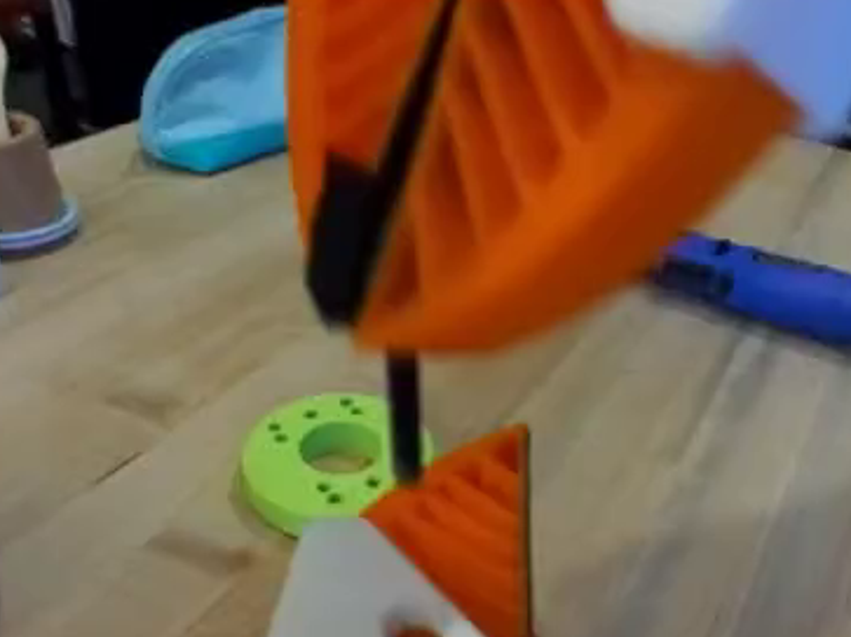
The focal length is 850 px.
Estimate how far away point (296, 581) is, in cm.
11.7
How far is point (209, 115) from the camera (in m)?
0.649
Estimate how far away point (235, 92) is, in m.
0.662
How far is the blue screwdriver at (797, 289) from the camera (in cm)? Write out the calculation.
Physical span ~ 4.3 cm
Opposite edges: (785, 328), (806, 263)
Apparent span = sqrt((806 - 785)**2 + (328 - 263)**2) = 68 px
Depth = focal length * physical span / apparent span = 850 * 4.3 / 68 = 53.8 cm
